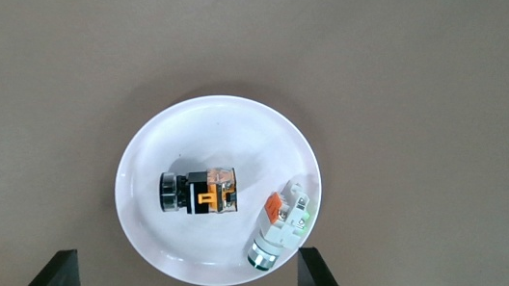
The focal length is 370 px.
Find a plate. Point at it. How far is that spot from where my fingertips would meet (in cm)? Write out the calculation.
Where the fingertips would meet: at (187, 255), depth ≈ 16.4 cm
Plate: at (200, 133), depth ≈ 33.6 cm
Forward = object depth - fingertip depth = 33.6 - 16.4 = 17.2 cm
Right of the fingertips ≈ 0.1 cm
Down from the fingertips ≈ -4.8 cm
Distance = sqrt(forward^2 + right^2 + down^2) = sqrt(17.2^2 + 0.1^2 + (-4.8)^2) = 17.9 cm
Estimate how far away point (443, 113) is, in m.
0.340
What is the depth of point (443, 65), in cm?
33.0
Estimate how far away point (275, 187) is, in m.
0.349
